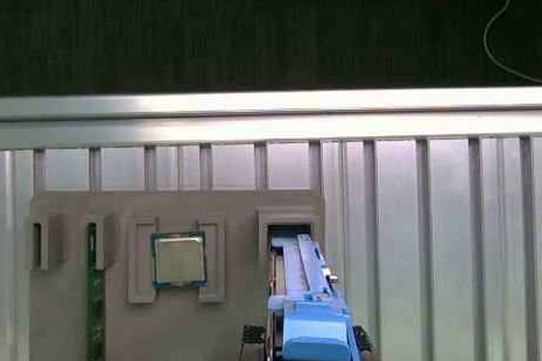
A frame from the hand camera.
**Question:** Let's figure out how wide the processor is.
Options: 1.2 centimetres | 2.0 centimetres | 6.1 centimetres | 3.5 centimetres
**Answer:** 3.5 centimetres

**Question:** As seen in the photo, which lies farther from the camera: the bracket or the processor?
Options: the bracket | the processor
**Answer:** the processor

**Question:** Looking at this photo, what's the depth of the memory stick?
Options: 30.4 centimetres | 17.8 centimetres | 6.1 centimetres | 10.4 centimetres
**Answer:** 30.4 centimetres

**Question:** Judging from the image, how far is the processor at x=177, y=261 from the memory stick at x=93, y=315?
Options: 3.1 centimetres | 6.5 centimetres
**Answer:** 6.5 centimetres

